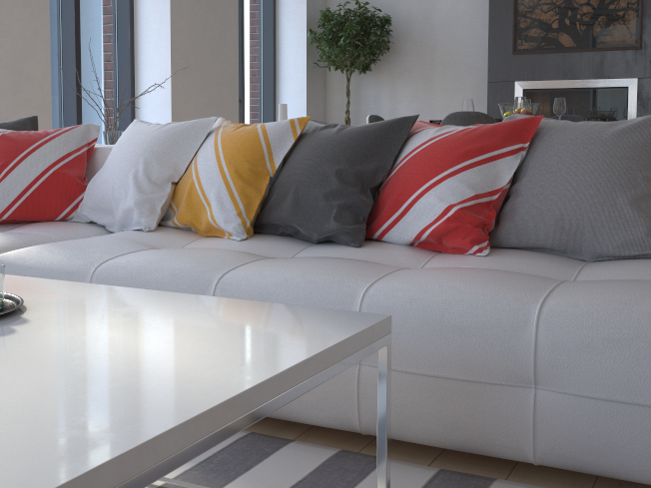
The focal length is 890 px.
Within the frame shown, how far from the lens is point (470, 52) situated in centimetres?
836

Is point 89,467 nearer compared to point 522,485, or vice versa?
point 89,467

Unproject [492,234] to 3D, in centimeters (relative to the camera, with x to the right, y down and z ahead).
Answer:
(49, -3, 266)

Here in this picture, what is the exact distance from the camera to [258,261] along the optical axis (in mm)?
2465

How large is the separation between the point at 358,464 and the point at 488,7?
6.86 m

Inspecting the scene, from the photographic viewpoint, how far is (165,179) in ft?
10.2

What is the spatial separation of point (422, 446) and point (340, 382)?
0.95 feet

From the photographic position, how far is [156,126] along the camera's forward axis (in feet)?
10.7

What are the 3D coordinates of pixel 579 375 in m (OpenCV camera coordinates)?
(0.53, 0.28, 1.91)

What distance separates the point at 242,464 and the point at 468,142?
1.19 m

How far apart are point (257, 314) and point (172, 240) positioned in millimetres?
1330

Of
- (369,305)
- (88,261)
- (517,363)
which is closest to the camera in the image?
(517,363)

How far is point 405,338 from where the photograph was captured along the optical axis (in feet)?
6.80

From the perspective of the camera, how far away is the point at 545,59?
7772mm

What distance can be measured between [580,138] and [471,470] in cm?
105

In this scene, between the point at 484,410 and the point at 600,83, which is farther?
the point at 600,83

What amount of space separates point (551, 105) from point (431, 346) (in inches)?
243

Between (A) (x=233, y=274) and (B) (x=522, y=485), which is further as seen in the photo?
(A) (x=233, y=274)

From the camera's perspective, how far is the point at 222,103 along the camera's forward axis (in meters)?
7.24

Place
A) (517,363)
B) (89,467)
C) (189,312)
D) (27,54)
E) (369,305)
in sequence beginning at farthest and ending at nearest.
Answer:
(27,54), (369,305), (517,363), (189,312), (89,467)

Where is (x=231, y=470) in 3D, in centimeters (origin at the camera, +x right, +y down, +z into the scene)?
(-22, 52, 205)

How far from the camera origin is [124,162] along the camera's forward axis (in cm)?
318

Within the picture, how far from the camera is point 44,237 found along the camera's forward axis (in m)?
3.00
